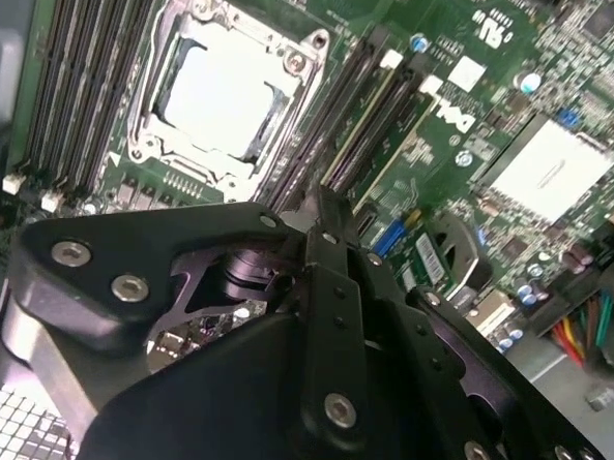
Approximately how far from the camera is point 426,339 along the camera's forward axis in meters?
0.096

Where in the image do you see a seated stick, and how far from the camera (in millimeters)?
[388, 135], 194 millimeters

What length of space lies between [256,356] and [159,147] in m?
0.161

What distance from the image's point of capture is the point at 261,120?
19.8 cm

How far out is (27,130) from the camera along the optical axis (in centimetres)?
20.8

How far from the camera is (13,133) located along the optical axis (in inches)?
8.22

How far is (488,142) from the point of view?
0.682ft

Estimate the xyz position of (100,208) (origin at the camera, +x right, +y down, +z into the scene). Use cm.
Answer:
(-11.8, -1.2, 23.2)

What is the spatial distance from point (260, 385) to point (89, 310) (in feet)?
0.101

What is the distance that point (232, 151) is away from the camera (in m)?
0.206

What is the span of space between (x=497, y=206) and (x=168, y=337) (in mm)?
214

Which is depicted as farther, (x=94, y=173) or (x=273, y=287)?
(x=94, y=173)

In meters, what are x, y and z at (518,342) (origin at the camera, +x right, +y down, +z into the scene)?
(0.139, 0.074, 0.270)

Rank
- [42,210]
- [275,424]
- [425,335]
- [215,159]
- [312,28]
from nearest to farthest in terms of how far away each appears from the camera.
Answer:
1. [275,424]
2. [425,335]
3. [312,28]
4. [215,159]
5. [42,210]

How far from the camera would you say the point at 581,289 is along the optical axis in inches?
9.07

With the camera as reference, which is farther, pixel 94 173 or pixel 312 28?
pixel 94 173

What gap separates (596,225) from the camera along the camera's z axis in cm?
23.0

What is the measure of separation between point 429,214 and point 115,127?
0.560 feet
